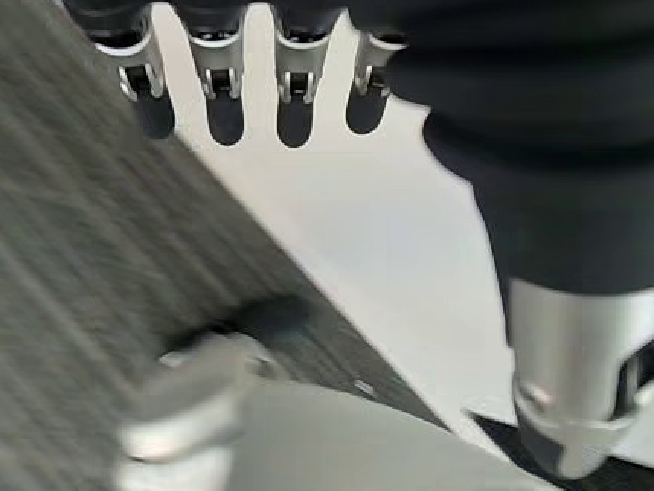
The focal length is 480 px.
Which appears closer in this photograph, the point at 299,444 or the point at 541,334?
the point at 541,334

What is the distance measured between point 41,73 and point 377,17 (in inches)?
26.65

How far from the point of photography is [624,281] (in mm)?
69

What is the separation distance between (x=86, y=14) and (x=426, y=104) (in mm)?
68

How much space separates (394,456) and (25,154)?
0.601 metres

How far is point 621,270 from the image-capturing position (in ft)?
0.223

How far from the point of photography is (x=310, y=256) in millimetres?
568

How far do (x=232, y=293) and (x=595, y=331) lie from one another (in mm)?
556

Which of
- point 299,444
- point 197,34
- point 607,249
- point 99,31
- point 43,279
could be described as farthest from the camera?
point 43,279

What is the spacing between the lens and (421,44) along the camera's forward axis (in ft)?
0.208

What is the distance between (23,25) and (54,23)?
0.037 m

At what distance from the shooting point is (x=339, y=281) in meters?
0.552

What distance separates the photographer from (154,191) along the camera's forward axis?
60.3cm

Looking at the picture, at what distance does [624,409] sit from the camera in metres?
0.084

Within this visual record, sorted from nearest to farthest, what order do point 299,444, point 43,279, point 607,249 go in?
point 607,249
point 299,444
point 43,279

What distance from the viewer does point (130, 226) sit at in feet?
1.929

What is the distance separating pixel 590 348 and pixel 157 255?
57.4 centimetres

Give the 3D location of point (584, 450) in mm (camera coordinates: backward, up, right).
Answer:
(-94, -39, 49)

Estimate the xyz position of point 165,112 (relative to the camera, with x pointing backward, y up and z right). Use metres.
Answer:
(-0.160, 0.046, -0.056)

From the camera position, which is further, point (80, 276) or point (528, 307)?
point (80, 276)

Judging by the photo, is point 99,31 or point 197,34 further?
point 197,34

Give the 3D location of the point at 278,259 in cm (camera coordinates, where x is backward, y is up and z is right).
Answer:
(-62.8, -1.8, -6.7)

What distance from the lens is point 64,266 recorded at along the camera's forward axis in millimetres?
561
